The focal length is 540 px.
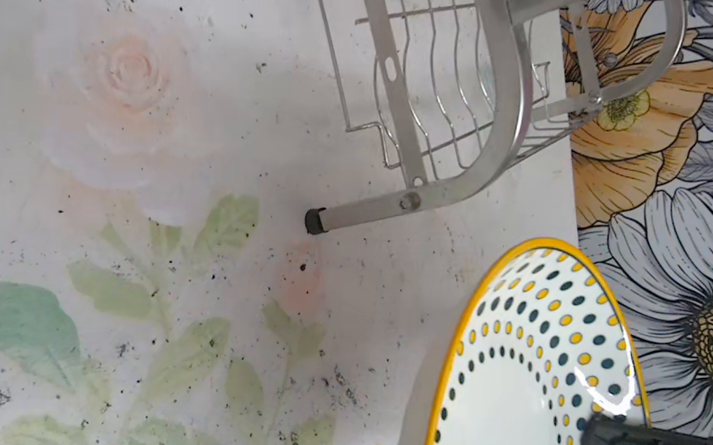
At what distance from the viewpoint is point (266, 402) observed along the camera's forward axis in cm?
31.2

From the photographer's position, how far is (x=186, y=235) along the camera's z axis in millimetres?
282

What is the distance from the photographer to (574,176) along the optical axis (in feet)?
2.521

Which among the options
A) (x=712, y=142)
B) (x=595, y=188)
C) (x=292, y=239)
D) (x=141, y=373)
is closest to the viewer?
(x=141, y=373)

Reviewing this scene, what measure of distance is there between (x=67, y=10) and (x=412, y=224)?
284mm

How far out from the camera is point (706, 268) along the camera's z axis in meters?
0.680

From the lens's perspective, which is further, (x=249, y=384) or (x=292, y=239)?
(x=292, y=239)

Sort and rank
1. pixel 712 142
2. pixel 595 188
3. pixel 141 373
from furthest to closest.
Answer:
pixel 595 188 → pixel 712 142 → pixel 141 373

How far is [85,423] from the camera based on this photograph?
231 mm

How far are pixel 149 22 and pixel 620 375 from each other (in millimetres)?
300

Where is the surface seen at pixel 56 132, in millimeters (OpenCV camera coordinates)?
(-139, -39, 235)

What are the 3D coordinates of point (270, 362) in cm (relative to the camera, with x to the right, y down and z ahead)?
(-5.3, 7.7, 31.7)

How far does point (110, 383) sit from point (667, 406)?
670 mm

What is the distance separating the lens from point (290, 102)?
1.157ft

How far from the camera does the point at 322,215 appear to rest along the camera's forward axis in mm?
344

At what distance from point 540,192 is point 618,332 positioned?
1.115 feet

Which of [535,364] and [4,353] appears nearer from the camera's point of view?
[4,353]

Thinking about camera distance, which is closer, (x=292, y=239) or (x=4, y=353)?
(x=4, y=353)

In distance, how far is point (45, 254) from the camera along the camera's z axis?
0.225 m

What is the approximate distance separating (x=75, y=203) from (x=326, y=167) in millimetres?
174

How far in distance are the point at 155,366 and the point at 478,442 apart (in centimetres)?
15.5

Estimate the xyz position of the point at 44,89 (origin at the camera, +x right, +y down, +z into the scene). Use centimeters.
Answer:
(-14.4, -5.7, 23.2)

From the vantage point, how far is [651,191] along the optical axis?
0.716 m
